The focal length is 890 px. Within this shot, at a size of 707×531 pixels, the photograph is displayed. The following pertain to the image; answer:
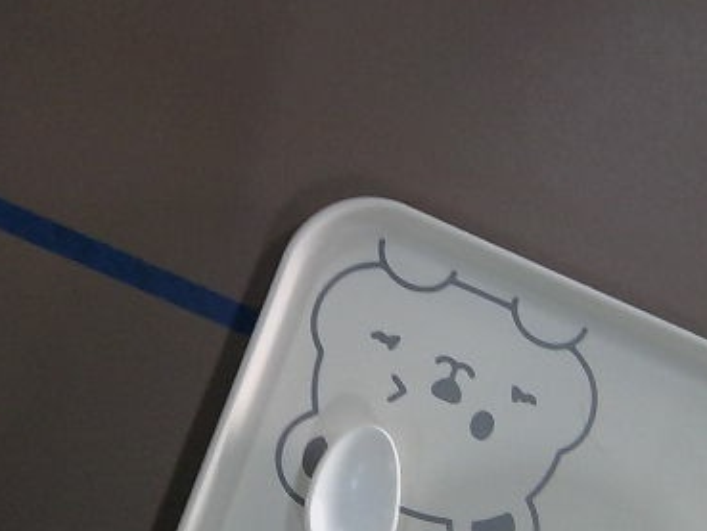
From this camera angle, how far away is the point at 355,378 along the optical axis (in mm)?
322

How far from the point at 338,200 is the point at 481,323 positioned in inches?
2.75

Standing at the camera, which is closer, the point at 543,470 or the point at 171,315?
the point at 171,315

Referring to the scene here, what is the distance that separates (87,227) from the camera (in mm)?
308

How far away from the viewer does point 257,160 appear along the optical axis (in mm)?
323

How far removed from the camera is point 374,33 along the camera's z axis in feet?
1.10

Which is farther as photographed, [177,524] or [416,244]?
[416,244]

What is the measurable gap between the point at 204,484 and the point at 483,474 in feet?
0.34

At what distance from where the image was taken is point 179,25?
0.32m

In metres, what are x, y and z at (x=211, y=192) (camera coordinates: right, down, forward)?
(-0.051, -0.026, 0.318)

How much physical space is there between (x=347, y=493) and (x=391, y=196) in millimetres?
108

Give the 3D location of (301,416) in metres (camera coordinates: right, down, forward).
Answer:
(-0.018, 0.054, 0.316)

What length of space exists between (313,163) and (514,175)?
0.08 m

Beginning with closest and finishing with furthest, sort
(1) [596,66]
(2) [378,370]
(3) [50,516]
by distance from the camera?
(3) [50,516] < (2) [378,370] < (1) [596,66]

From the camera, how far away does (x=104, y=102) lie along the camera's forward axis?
0.31m

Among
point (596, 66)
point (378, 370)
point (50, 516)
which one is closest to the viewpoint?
point (50, 516)

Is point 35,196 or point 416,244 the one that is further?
point 416,244

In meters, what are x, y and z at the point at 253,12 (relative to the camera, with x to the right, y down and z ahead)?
(-0.037, -0.093, 0.327)

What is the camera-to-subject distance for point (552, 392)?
33.7 cm

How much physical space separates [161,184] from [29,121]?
0.167 feet

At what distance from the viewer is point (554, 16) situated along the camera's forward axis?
0.35 metres

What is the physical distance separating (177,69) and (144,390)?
0.12 metres

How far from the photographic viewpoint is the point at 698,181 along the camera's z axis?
1.178ft
